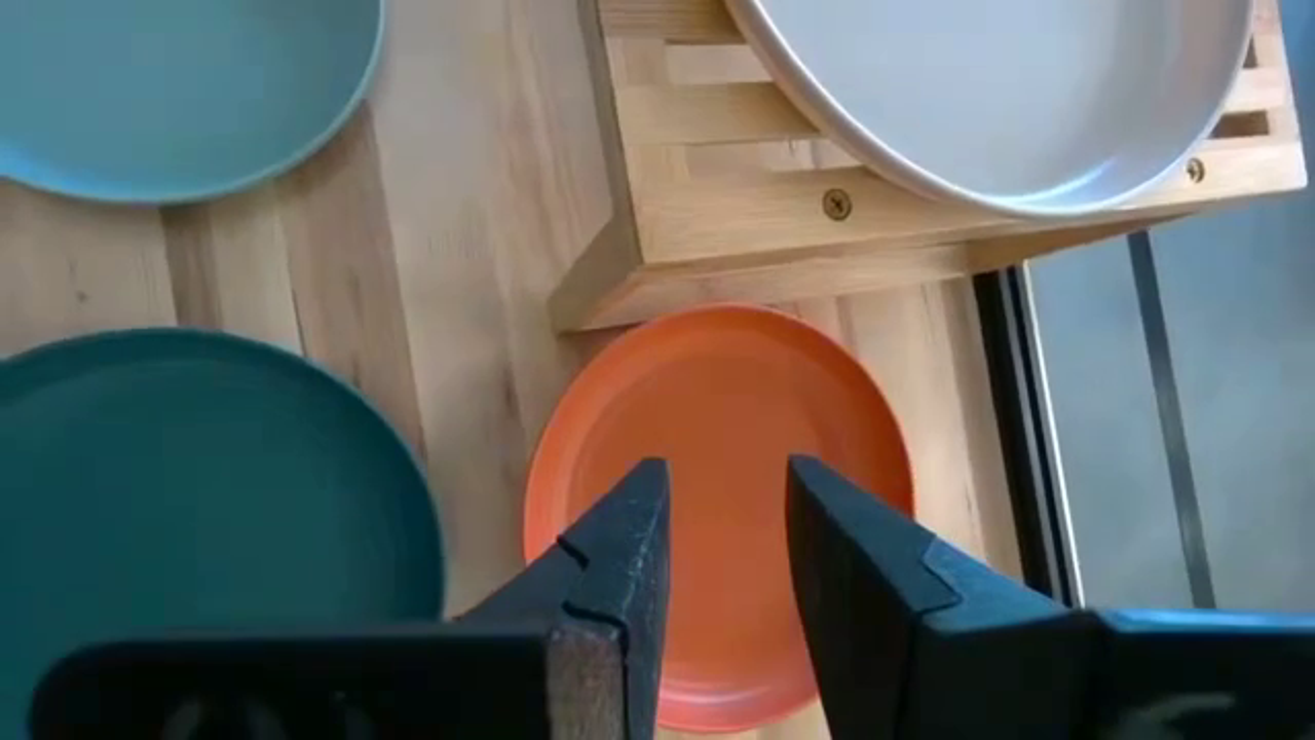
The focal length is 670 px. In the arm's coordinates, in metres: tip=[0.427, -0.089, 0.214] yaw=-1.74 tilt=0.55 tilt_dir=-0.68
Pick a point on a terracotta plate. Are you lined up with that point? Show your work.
Terracotta plate: pixel (718, 494)
Where the gripper would land: (566, 458)
Error right in the picture ≈ 0.078 m
Error up in the picture ≈ -0.018 m
Picture right, in the arm's axes = (cos(yaw), sin(yaw)) = (cos(-1.74), sin(-1.74)) = (-0.168, -0.986)
Picture up, in the arm's axes = (-sin(yaw), cos(yaw)) = (0.986, -0.168)
Move = error right × picture right + error up × picture up = 0.078 × (-0.168, -0.986) + (-0.018) × (0.986, -0.168) = (-0.031, -0.074) m
Target = tip + move = (0.427, -0.089) + (-0.031, -0.074) = (0.396, -0.163) m
Length of the move = √((-0.031)² + (-0.074)²) = 0.080 m
Lined up (within 0.02 m)? 0.080 ≥ 0.02, so no
